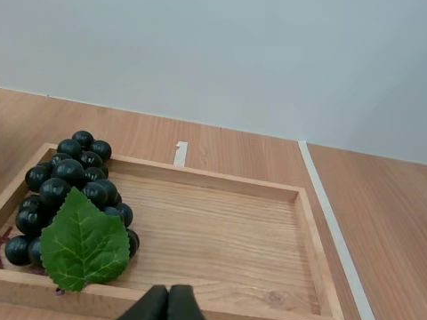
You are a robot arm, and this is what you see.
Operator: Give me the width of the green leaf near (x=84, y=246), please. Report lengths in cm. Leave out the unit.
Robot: 5.4
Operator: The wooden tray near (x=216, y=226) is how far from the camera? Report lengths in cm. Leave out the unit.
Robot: 30.8
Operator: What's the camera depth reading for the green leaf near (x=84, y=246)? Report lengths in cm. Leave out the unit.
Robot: 21.3
